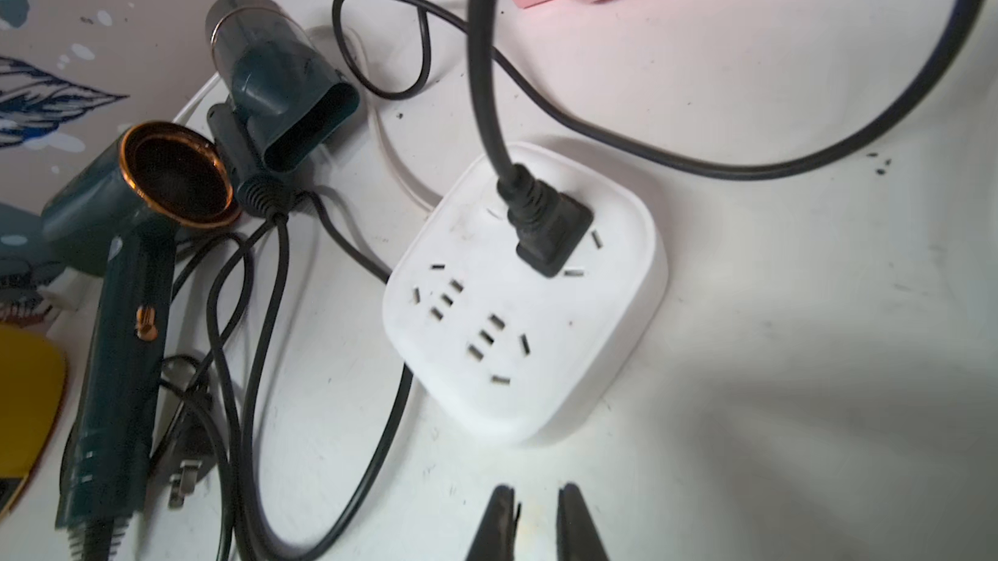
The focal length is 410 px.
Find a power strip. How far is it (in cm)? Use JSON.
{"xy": [514, 342], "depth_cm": 14.1}
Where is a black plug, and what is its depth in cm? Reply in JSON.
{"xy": [551, 220], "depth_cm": 13.0}
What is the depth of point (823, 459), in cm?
12.0
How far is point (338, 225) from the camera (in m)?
0.256
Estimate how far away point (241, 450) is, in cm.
21.7
